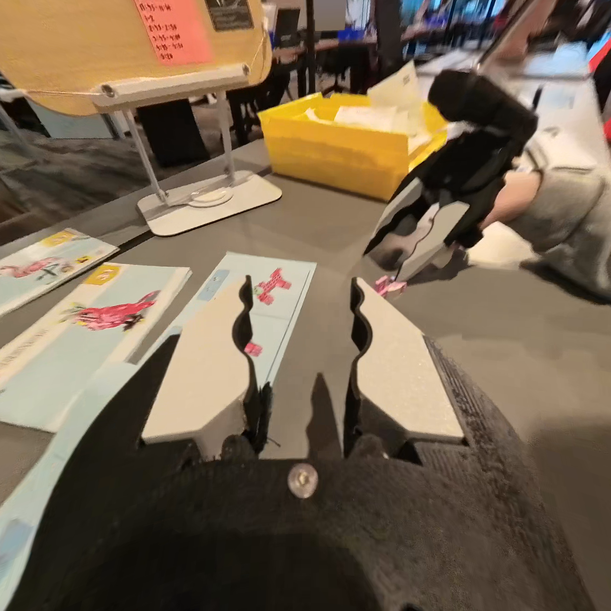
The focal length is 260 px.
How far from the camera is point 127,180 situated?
7.682ft

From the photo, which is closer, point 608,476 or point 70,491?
point 70,491

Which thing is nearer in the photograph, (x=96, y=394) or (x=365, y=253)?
(x=96, y=394)

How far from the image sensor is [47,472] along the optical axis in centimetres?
16.8

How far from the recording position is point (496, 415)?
67 mm

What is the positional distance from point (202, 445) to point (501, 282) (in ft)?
1.145

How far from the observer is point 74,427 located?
177 mm

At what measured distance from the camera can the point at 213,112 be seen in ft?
12.808

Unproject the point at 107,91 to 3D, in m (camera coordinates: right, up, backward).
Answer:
(-0.221, 0.239, -0.286)

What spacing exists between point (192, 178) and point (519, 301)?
59.2cm

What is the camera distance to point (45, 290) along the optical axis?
30.8 cm

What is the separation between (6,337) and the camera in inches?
10.34

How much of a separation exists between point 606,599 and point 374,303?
0.663ft

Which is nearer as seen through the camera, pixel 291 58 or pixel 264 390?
pixel 264 390

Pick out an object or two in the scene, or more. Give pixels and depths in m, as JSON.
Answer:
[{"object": "pink assembly", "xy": [390, 286], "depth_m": 0.287}, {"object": "open instruction booklet", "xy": [264, 297], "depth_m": 0.292}, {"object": "yellow bin", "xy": [337, 155], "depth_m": 0.429}, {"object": "white stand", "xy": [211, 201], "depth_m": 0.439}]

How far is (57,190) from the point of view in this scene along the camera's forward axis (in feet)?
7.414

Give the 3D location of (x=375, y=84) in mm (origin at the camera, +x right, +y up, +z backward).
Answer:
(839, 2670, -3092)

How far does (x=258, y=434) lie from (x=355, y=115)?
512 millimetres
